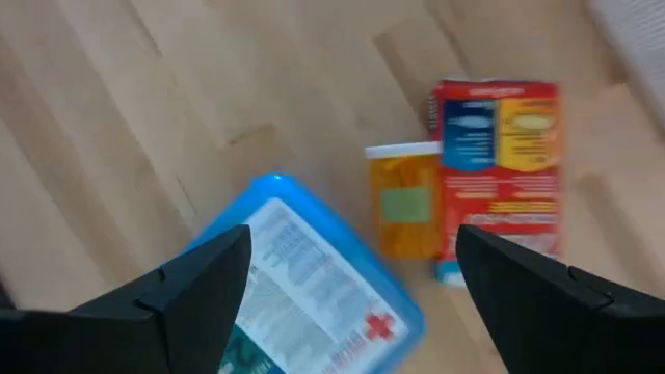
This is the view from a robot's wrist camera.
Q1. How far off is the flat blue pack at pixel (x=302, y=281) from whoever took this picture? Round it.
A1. Its depth is about 20cm.

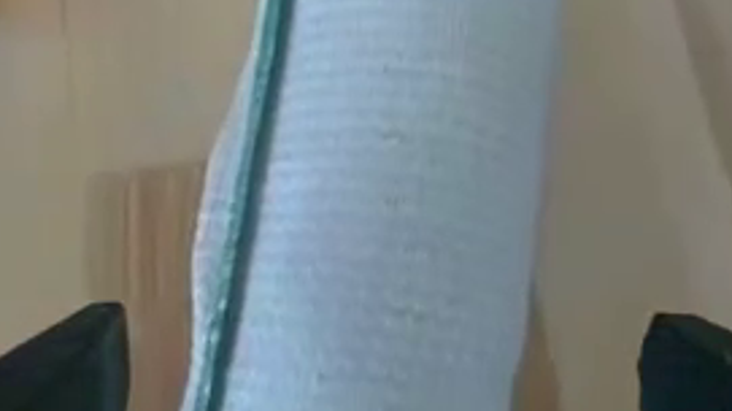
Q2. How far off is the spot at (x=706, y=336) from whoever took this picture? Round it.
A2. Its depth is about 10cm.

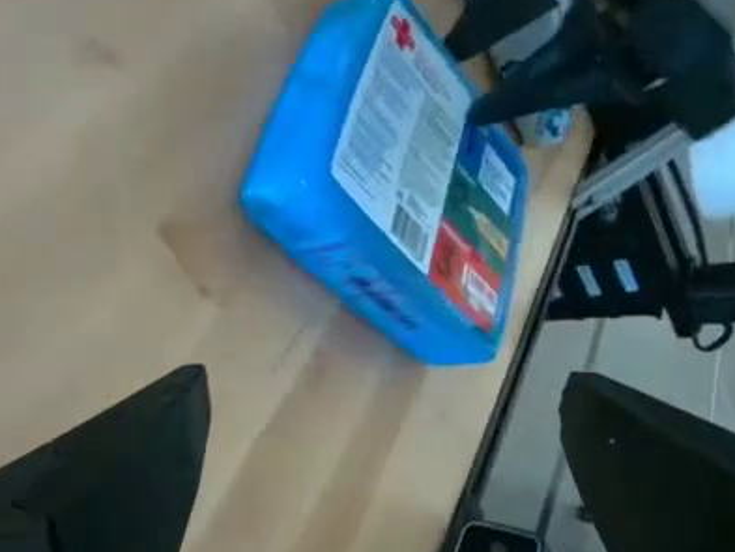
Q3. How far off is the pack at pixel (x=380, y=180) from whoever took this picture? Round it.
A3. Its depth is about 27cm.

